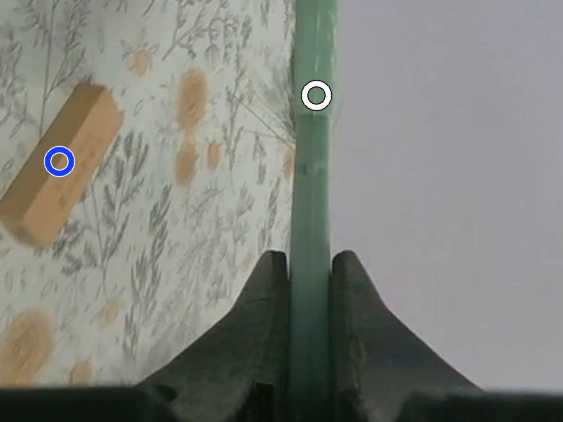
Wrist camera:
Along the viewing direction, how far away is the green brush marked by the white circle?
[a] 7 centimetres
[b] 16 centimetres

b

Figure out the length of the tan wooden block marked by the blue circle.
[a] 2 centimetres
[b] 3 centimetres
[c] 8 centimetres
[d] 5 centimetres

c

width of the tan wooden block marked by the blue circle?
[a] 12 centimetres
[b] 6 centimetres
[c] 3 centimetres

c

